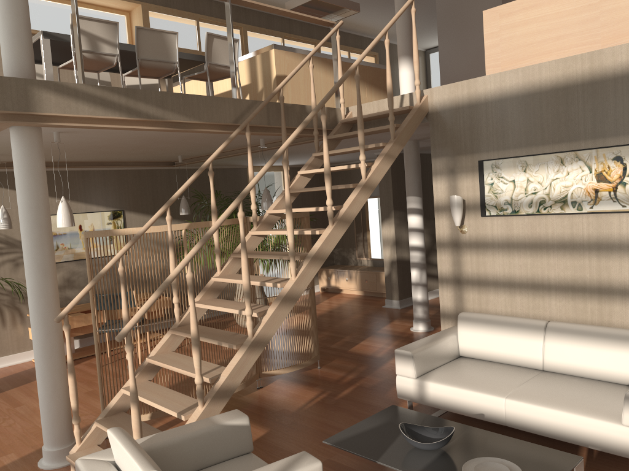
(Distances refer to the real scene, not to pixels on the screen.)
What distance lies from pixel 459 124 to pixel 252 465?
335 centimetres

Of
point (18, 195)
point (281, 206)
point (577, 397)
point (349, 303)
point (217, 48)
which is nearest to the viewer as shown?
point (577, 397)

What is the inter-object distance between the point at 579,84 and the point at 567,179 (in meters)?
0.71

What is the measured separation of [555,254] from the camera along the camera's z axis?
4330 millimetres

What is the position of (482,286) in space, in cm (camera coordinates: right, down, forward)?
(149, 45, 482)

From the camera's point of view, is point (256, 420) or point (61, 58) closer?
point (256, 420)

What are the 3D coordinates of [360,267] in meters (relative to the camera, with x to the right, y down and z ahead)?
(0.83, 0.59, 9.92)

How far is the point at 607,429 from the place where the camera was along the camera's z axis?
3.11 meters

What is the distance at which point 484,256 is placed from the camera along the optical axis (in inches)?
188

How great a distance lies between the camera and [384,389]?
494 cm

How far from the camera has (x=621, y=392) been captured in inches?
136

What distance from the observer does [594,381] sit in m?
3.70

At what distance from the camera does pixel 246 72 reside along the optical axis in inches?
270

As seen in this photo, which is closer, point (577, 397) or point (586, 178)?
point (577, 397)

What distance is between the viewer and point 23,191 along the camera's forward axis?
12.3 ft

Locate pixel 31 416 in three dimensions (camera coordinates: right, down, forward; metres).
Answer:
(-2.54, 1.63, 4.88)

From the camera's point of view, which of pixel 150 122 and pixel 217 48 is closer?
pixel 150 122

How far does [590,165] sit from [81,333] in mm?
5887

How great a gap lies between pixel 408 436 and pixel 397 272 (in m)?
5.24

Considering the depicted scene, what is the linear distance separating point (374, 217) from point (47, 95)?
6847 mm

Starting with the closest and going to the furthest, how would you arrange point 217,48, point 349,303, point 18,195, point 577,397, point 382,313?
point 577,397
point 18,195
point 217,48
point 382,313
point 349,303

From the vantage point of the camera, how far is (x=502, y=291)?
468 centimetres

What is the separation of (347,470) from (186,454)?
1186mm
